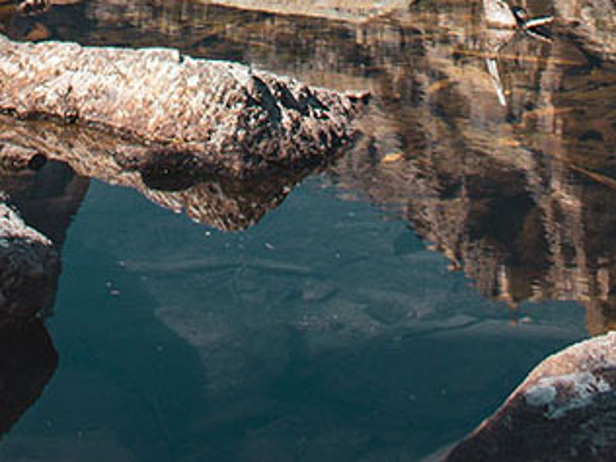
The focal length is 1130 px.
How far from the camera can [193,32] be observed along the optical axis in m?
8.49

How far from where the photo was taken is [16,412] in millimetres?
3470

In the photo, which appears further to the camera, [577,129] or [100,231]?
[577,129]

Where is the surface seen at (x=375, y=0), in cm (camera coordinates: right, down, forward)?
(56, -196, 983)

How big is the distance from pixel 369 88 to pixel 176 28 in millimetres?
2294

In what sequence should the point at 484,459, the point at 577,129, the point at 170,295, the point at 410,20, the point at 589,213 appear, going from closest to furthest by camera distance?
the point at 484,459 → the point at 170,295 → the point at 589,213 → the point at 577,129 → the point at 410,20

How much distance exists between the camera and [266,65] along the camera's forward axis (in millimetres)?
7385

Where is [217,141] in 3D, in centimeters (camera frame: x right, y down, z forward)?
(-44, -43, 548)

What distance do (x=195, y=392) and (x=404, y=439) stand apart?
0.69 m

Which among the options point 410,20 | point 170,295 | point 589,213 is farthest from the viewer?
point 410,20

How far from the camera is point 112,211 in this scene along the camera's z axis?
5.04m

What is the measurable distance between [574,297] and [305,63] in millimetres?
3575

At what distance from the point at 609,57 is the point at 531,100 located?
1278 mm

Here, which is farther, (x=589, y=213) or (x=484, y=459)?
(x=589, y=213)

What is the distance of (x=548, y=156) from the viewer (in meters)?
5.81

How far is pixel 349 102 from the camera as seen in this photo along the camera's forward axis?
640 centimetres

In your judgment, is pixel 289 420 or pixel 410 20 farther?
pixel 410 20

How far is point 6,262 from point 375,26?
17.9 feet

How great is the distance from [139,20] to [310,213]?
4393 mm

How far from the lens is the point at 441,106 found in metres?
6.62

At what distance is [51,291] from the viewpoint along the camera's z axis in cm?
403

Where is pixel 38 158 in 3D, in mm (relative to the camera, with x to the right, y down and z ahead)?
(-1336, -360, 5516)

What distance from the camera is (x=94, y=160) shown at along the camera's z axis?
18.6 feet
